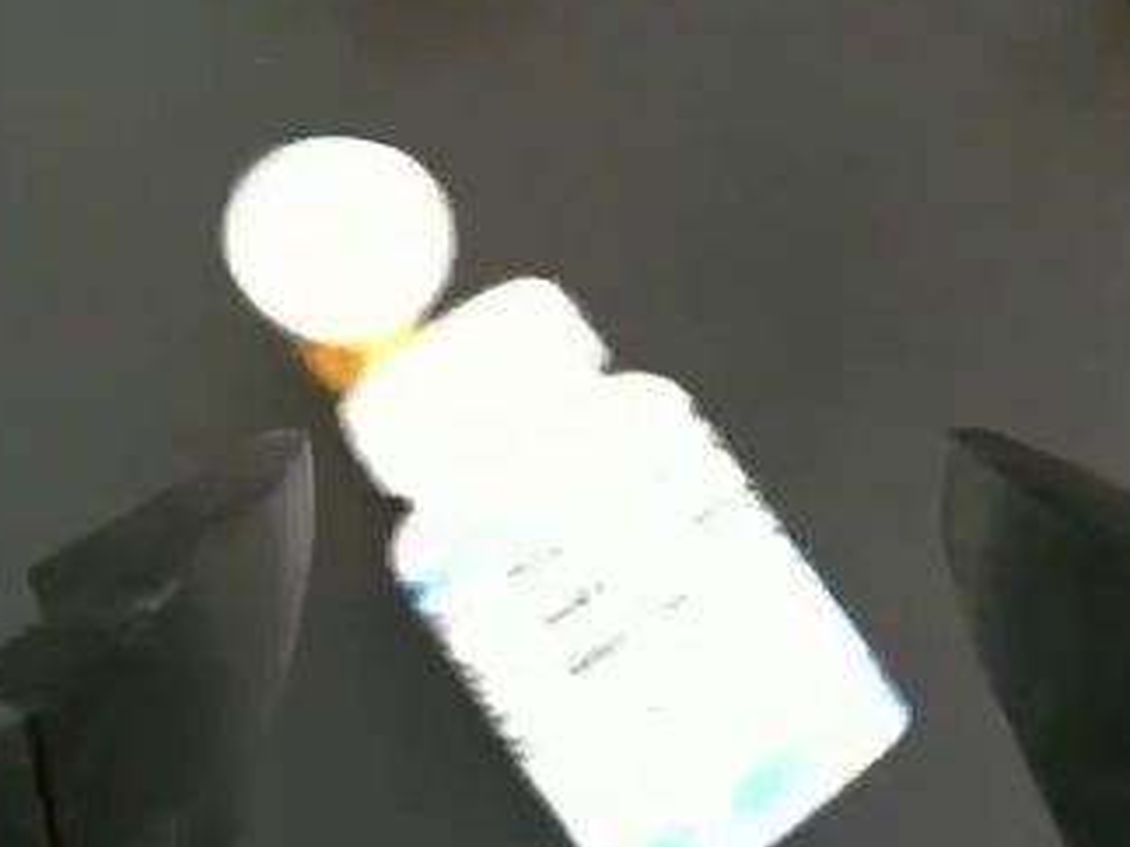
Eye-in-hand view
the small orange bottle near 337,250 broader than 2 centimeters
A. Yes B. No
A. Yes
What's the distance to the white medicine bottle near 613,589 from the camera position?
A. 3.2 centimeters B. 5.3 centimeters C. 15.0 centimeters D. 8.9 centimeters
C. 15.0 centimeters
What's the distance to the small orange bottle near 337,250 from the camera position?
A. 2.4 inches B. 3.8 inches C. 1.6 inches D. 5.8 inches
D. 5.8 inches
